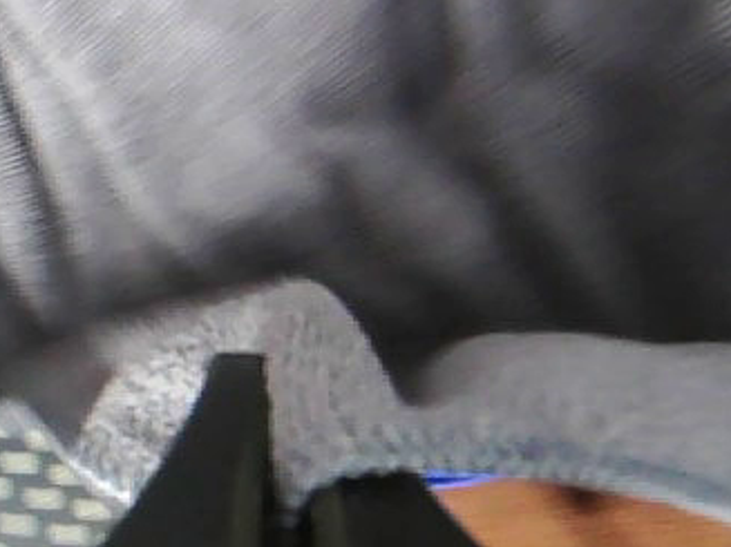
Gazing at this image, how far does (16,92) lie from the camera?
0.798 ft

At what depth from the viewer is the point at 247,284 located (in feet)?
0.801

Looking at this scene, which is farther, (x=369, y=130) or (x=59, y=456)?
(x=59, y=456)

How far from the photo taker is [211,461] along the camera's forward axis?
9.4 cm

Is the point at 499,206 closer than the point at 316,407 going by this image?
No

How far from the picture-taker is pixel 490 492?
271 millimetres

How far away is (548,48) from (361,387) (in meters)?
0.114

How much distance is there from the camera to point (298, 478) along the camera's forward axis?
9.4cm

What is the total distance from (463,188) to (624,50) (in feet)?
0.142

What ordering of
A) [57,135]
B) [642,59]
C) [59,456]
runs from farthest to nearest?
[59,456]
[57,135]
[642,59]

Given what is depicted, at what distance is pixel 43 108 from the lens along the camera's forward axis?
0.242 metres

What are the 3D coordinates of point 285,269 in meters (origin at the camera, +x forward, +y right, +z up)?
(0.241, -0.017, 0.001)

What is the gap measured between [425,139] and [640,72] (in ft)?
0.149

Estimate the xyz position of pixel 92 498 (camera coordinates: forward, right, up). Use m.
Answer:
(0.276, -0.067, -0.055)

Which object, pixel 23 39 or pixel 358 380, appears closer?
pixel 358 380

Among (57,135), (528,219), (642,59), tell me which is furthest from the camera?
(57,135)

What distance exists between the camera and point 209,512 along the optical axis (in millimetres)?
86

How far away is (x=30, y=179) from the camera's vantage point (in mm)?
249

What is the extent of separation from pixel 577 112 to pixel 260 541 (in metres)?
0.140

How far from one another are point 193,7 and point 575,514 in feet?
0.470

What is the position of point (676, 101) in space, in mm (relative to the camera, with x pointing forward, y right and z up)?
(198, 54, 31)

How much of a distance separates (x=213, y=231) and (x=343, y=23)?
0.055 meters

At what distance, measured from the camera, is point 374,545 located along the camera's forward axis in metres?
0.083
